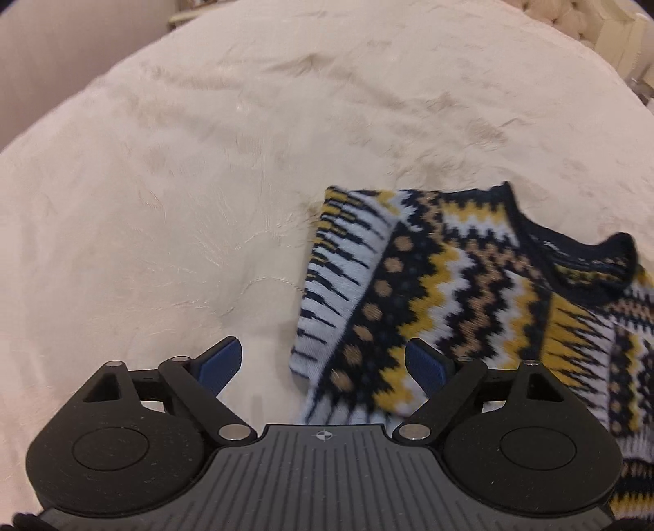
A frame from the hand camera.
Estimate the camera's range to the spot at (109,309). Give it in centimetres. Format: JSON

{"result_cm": 18}

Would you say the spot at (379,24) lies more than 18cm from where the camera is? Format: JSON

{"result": true}

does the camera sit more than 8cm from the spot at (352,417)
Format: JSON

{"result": true}

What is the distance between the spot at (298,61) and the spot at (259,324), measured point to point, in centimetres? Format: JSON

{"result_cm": 36}

